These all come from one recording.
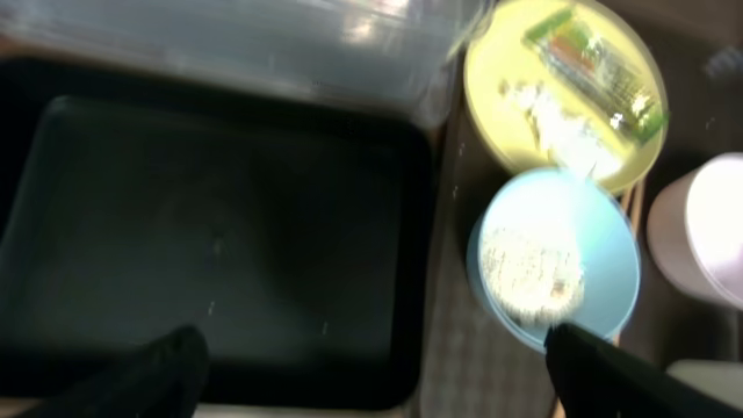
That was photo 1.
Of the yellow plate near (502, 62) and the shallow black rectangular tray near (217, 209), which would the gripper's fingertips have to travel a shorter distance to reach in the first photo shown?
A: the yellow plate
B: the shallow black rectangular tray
B
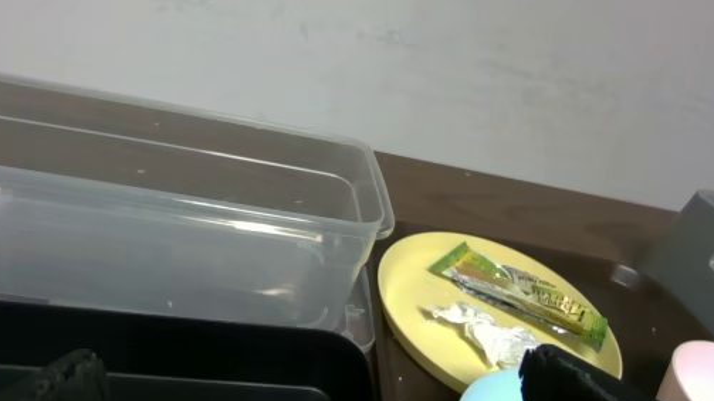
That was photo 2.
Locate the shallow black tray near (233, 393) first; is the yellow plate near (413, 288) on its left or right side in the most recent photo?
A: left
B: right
B
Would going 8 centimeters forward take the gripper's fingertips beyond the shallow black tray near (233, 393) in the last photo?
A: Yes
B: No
B
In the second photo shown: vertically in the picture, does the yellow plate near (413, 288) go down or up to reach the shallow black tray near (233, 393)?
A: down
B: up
A
